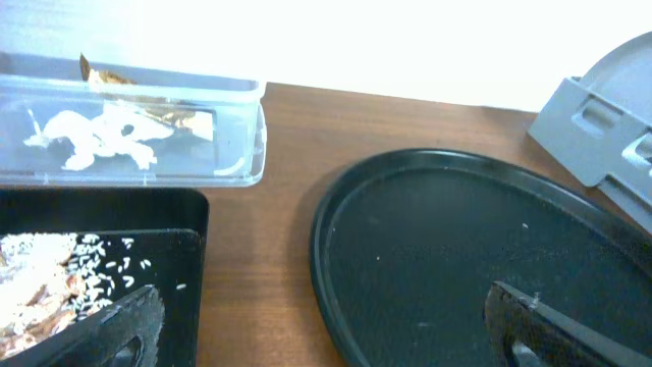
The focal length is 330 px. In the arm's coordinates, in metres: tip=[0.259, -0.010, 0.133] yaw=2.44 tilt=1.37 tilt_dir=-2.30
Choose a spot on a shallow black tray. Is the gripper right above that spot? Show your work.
Shallow black tray: at (440, 222)
Where the gripper would land: below the image
Gap right in the image ≈ 0.144 m
Gap up in the image ≈ 0.201 m
Image right, in the arm's axes = (cos(yaw), sin(yaw)) = (cos(2.44), sin(2.44)) = (-0.764, 0.645)
Image up, in the arm's axes = (-sin(yaw), cos(yaw)) = (-0.645, -0.764)
Move = gap right * image right + gap up * image up = 0.144 * (-0.764, 0.645) + 0.201 * (-0.645, -0.764) = (-0.240, -0.061) m
Goal = tip + move = (0.259, -0.010) + (-0.240, -0.061) = (0.019, -0.071) m
Distance to move = sqrt((-0.240)^2 + (-0.061)^2) = 0.248 m
Lined up (within 0.02 m)? 0.248 >= 0.02, so no
